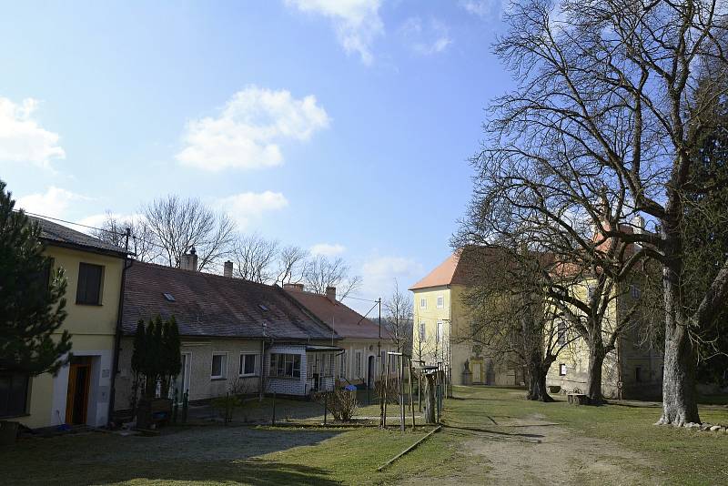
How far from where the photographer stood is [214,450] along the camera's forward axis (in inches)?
533

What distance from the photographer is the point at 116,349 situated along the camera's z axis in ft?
63.7

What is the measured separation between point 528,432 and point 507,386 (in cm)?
3347

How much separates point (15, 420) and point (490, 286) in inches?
696

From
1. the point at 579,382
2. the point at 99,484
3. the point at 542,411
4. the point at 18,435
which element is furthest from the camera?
the point at 579,382

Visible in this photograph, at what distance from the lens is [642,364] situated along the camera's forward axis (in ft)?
129

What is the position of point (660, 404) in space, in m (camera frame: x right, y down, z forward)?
(15.68, 8.55, 29.86)

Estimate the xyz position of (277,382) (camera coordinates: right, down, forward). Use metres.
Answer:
(-4.38, 7.04, 28.42)

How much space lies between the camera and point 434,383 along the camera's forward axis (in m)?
17.8

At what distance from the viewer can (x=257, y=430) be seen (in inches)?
687

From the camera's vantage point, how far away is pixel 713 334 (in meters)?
24.4

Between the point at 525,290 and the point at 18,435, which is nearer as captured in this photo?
the point at 18,435

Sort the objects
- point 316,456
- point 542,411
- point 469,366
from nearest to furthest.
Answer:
point 316,456, point 542,411, point 469,366

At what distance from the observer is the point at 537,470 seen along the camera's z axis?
10.7 metres

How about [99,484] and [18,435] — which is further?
[18,435]

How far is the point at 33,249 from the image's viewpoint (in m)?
12.9

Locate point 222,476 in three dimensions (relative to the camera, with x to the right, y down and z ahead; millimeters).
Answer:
(-2443, 4029, 9734)

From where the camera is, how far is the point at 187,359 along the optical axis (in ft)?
75.5

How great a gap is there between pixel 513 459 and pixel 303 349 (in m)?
17.0

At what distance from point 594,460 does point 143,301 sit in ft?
59.0

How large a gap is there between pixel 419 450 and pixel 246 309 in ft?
60.0

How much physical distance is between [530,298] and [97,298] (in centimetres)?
1809

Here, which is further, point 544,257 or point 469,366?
point 469,366
